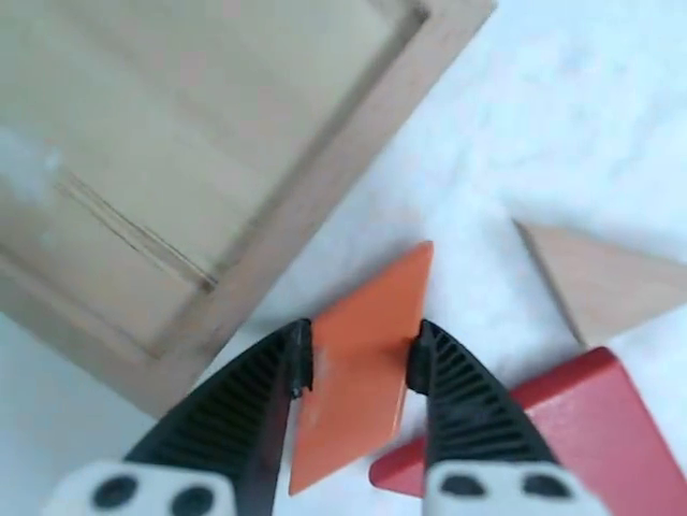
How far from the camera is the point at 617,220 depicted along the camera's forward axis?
124 mm

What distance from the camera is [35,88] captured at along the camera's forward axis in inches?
4.68

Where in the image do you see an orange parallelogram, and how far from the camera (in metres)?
(366, 360), 0.123 metres

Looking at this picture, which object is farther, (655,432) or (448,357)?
(655,432)

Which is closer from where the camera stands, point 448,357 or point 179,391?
point 448,357

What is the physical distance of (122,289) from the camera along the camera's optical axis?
0.131 meters

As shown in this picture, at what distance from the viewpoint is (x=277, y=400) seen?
0.104 metres

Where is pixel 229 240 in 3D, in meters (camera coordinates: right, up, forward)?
(-0.028, 0.003, 0.127)

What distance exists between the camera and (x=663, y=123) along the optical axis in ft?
0.387

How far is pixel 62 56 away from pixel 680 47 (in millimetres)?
146

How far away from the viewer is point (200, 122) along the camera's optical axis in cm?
11.9

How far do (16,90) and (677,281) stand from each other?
0.173m

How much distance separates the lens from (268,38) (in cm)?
11.3

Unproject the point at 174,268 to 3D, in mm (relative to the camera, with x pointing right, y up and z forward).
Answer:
(-43, -5, 129)

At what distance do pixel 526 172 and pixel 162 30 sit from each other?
0.307 ft

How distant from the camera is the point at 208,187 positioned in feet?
0.405

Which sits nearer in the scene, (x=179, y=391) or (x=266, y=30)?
(x=266, y=30)

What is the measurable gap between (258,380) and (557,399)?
0.083 metres

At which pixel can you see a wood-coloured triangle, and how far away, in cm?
[600,284], 12.7 cm
